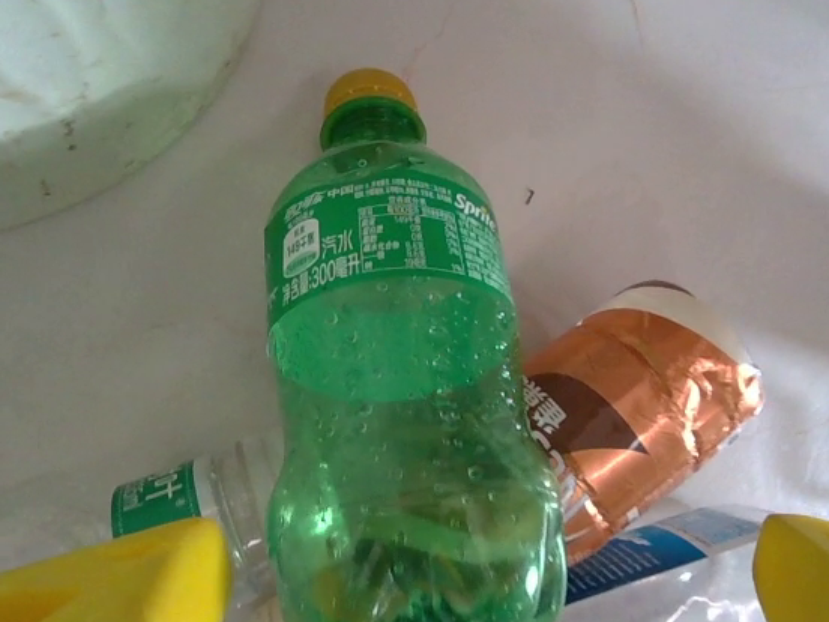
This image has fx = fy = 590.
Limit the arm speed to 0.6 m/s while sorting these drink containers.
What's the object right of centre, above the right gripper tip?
A crumpled copper-brown can

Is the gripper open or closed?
The gripper is open, with its two tips wide apart.

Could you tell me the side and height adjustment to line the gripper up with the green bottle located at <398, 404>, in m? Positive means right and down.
(-0.018, -0.007)

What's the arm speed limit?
The arm speed limit is 0.6 m/s.

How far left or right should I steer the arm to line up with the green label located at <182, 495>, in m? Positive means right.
-0.074

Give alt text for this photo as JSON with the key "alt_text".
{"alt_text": "A green Sprite bottle with a yellow cap between two yellow gripper tips, with a crumpled can and clear bottles nearby on a pale surface."}

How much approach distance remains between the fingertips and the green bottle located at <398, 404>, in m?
0.030

